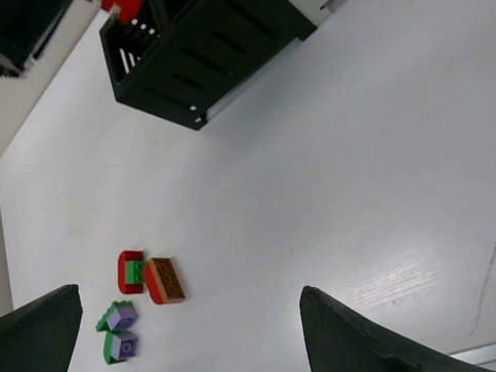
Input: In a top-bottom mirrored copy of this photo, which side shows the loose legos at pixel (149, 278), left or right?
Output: left
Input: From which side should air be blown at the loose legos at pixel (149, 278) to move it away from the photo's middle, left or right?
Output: right
